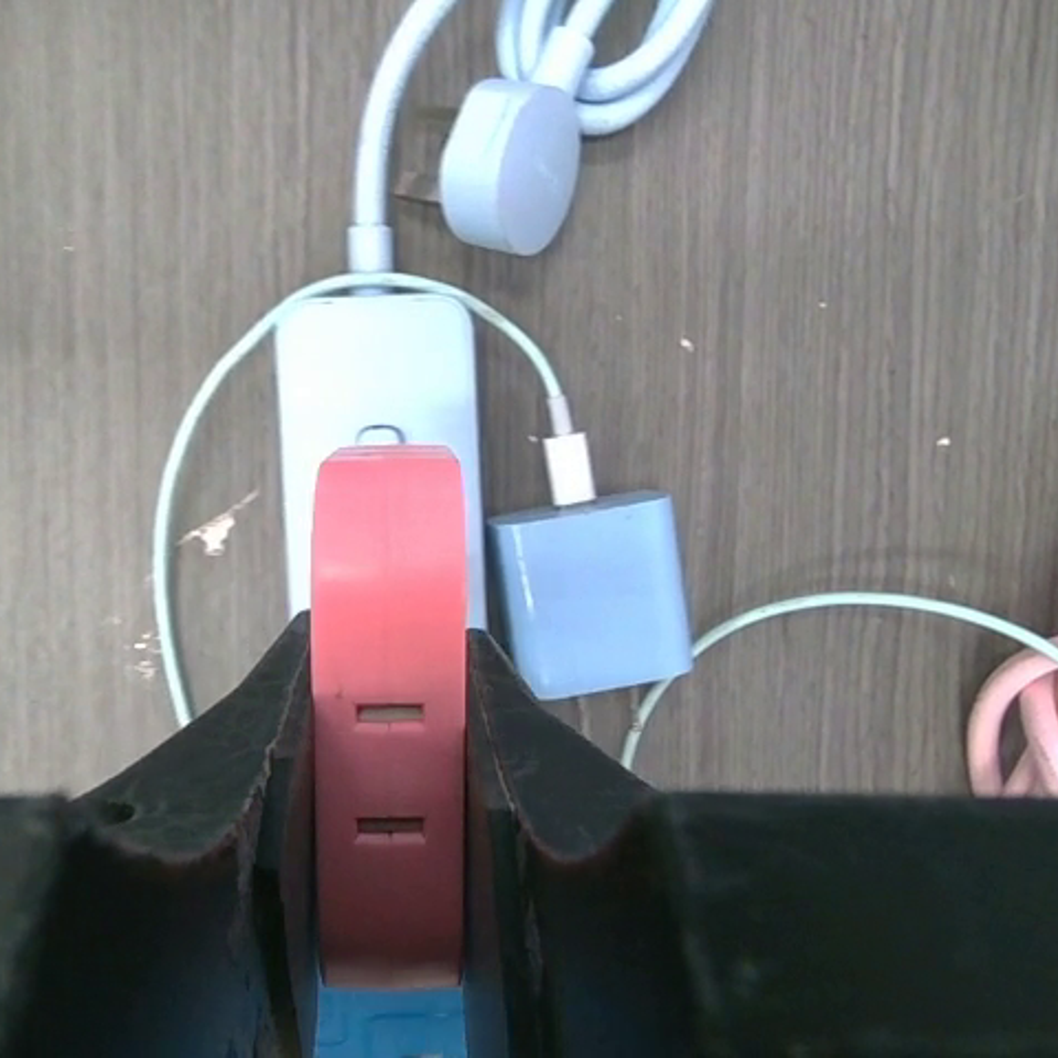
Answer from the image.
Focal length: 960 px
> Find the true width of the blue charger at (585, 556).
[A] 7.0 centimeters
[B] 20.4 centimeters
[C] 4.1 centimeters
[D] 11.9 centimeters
C
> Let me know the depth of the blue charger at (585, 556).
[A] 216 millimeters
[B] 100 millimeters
A
